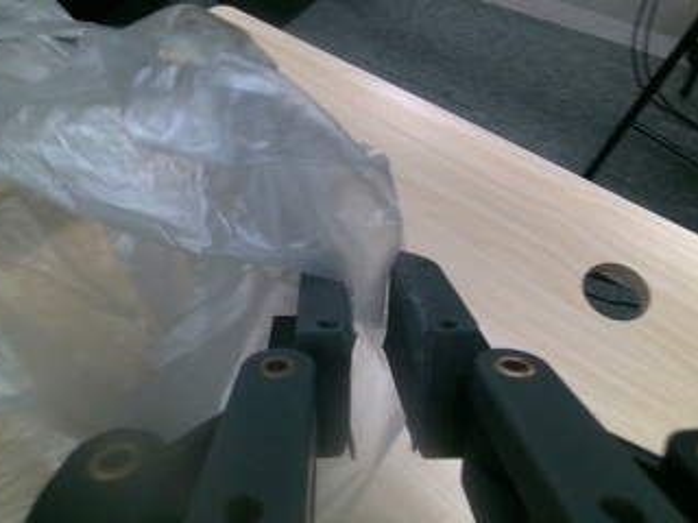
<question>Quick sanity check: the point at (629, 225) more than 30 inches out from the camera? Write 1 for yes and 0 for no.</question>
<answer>0</answer>
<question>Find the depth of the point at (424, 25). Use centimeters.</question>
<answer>Estimated at 153.4 centimeters.</answer>
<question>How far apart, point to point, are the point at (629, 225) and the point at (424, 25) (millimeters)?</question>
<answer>Somewhere around 1339 millimeters.</answer>
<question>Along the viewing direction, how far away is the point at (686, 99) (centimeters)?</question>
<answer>Estimated at 131.9 centimeters.</answer>
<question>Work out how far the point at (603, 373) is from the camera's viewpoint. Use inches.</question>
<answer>Maybe 14.1 inches.</answer>
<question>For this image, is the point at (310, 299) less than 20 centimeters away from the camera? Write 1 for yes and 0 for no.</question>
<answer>1</answer>
